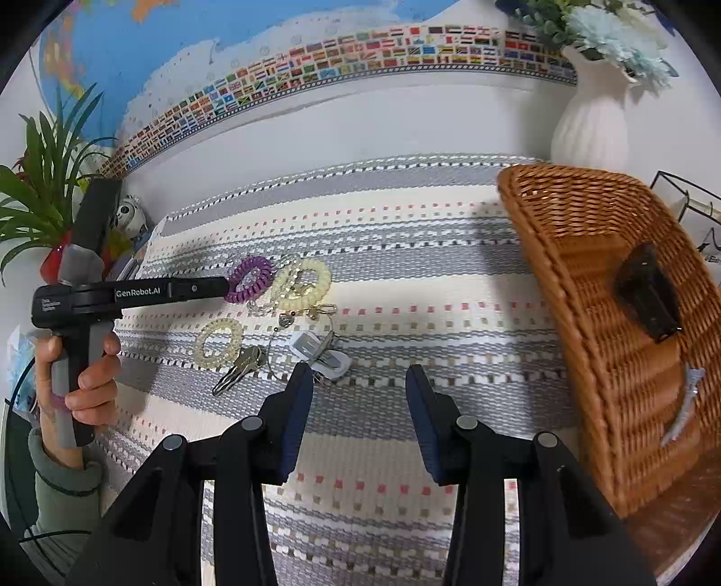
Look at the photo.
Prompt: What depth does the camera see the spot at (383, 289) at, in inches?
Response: 8.6 inches

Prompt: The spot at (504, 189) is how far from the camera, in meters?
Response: 0.158 meters

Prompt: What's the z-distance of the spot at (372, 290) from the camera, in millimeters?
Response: 220 millimeters

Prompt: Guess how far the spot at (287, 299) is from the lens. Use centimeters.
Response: 22.9 centimeters

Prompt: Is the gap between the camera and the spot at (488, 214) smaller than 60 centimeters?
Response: Yep

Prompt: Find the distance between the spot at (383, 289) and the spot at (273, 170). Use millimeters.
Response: 261 millimeters

